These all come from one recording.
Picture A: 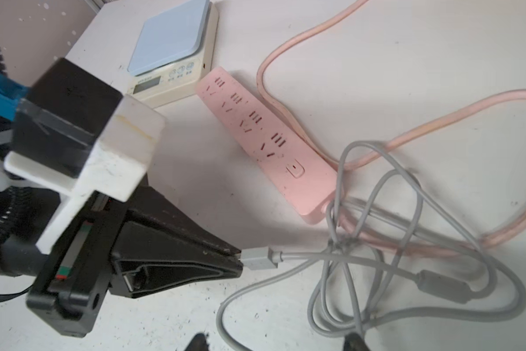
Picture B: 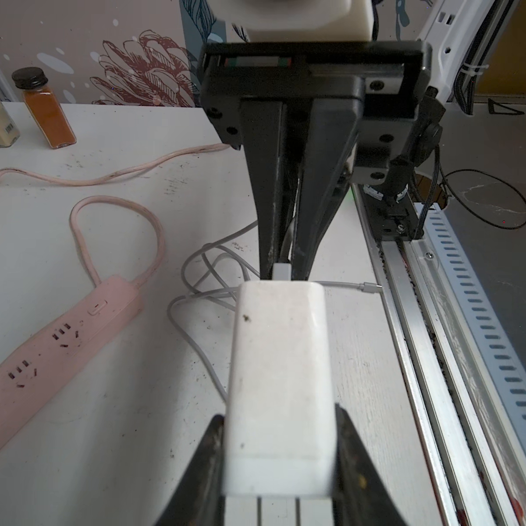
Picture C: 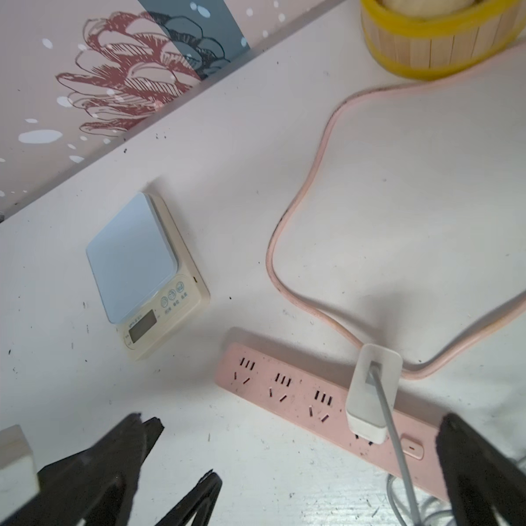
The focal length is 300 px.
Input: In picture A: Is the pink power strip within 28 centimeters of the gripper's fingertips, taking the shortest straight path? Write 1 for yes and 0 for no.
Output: 1
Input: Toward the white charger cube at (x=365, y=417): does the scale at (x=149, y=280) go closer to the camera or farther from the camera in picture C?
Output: Closer
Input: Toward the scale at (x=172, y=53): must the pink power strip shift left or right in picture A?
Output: Left
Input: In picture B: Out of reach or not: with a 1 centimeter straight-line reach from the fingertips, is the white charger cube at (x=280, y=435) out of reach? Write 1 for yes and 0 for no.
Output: 1
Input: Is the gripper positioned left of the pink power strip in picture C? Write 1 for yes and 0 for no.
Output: 0
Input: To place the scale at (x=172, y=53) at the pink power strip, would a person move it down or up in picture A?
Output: Down
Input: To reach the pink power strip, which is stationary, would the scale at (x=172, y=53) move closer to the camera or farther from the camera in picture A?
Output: Closer
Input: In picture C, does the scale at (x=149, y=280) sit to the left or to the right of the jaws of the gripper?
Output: Left
